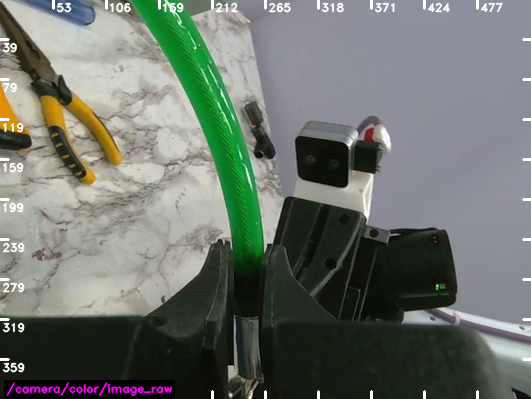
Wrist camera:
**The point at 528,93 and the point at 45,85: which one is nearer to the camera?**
The point at 45,85.

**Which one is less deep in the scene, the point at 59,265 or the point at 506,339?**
The point at 59,265.

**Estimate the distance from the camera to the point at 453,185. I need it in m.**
~0.719 m.

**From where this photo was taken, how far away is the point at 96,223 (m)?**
~0.347 m.

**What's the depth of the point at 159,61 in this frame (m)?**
~0.502 m.

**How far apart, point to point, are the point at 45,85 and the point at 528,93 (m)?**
~0.783 m.

